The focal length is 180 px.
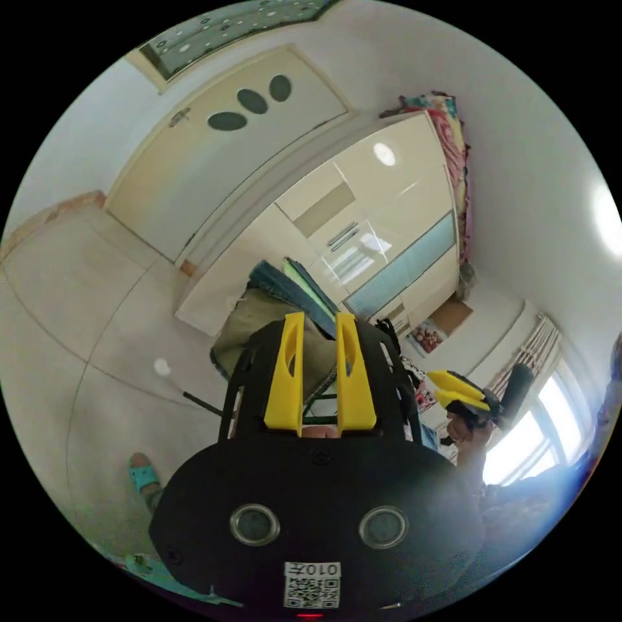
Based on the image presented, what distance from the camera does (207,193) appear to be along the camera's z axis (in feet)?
3.852

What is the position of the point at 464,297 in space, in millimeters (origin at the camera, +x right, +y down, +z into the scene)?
(2421, -326, 2307)

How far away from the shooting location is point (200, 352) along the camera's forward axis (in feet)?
3.477

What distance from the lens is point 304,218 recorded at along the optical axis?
1.018m

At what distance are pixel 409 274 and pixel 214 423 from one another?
2048mm

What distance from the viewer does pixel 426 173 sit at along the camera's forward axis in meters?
1.032

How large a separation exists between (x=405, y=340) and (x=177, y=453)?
309.9 cm

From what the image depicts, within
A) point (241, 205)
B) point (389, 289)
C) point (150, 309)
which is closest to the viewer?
point (150, 309)

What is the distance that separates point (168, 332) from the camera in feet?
3.040

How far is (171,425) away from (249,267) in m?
0.984

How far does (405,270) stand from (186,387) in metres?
2.012

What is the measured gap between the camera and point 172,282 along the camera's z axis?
1.193 m

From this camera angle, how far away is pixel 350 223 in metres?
1.144

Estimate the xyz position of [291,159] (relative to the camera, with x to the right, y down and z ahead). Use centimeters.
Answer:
(-18.3, -133.7, 118.6)

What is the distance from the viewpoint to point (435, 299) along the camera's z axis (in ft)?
7.454

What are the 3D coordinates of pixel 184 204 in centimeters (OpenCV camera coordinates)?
(-110.8, -96.8, 114.3)

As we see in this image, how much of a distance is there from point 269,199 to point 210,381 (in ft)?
3.776

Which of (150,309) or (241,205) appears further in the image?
(241,205)

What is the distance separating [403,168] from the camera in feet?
3.173

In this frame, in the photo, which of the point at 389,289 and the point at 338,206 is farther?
the point at 389,289

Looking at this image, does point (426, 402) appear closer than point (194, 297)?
No

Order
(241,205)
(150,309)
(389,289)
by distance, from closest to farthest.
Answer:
(150,309), (241,205), (389,289)

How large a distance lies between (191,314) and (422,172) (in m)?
2.060
